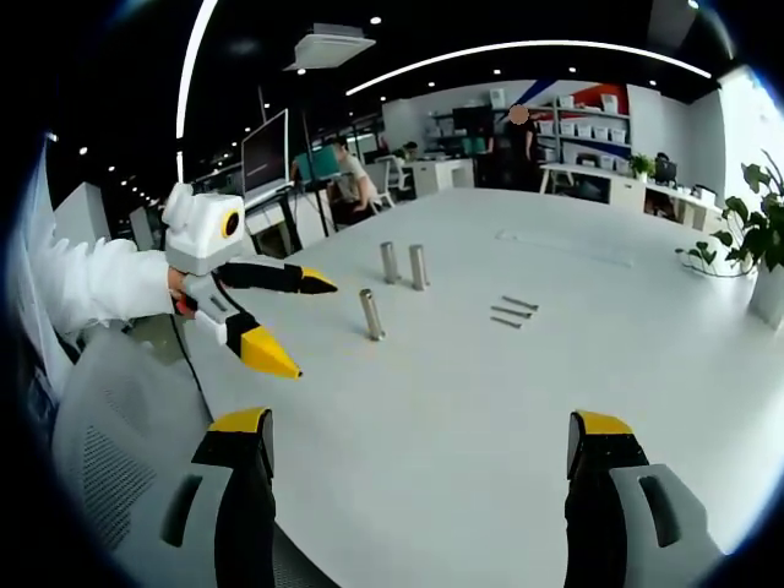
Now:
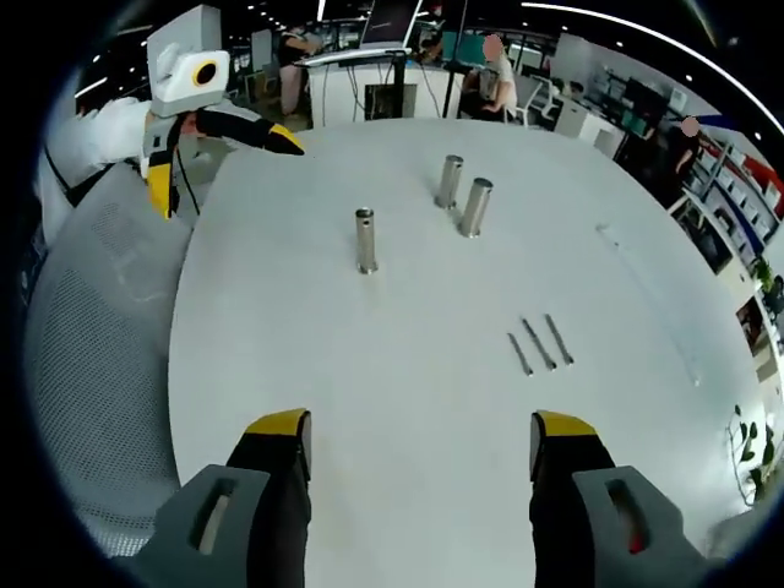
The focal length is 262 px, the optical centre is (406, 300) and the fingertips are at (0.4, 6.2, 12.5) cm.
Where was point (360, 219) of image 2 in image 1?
[365, 297]
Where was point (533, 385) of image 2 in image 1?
[524, 333]
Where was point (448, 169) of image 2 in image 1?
[386, 253]
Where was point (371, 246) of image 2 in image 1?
[376, 316]
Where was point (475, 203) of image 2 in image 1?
[417, 265]
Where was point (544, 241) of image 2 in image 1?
[472, 264]
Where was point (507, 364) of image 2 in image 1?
[502, 331]
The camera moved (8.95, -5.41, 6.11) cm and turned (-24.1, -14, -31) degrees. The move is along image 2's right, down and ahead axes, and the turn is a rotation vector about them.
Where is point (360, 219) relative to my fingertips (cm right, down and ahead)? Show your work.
In image 1: (365, 297)
Lens distortion: small
With the camera's turn undone = (365, 297) rotated by (24.1, 14, 31) degrees = (466, 179)
Disparity in x = 466 − 360 = 106 px
Pixels from centre = 466 − 406 = 60 px
Depth = (focal length × move right − pixels from centre × move ahead) / disparity = (262 × 8.95 − 60 × 6.11) / 106 = (2344.9 − 366.6) / 106 = 1978.3 / 106 = 18.7 cm
Right of the camera ≈ -3.4 cm
Down from the camera ≈ -6.0 cm
From the fingertips = (right, down, depth) − fingertips = (-3.4, -6.0, 18.7) − (0.4, 6.2, 12.5) = (-3.8, -12.2, 6.2) cm
Between the fingers? no
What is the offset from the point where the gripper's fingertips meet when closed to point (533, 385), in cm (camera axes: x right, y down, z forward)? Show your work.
In image 1: (524, 333)
Lens distortion: large, but it has little effect on this depth
With the camera's turn undone = (524, 333) rotated by (24.1, 14, 31) degrees = (597, 306)
Disparity in y = 306 − 385 = -79 px
Pixels from centre = 306 − 300 = 6 px
Depth = (focal length × move down − pixels from centre × move ahead) / disparity = (262 × (-5.41) − 6 × 6.11) / (-79) = (-1417.42 − 36.66) / (-79) = -1454.08 / (-79) = 18.4 cm
Right of the camera ≈ 10.1 cm
Down from the camera ≈ 6.8 cm
From the fingertips = (right, down, depth) − fingertips = (10.1, 6.8, 18.4) − (0.4, 6.2, 12.5) = (9.7, 0.6, 5.9) cm
Between the fingers? no
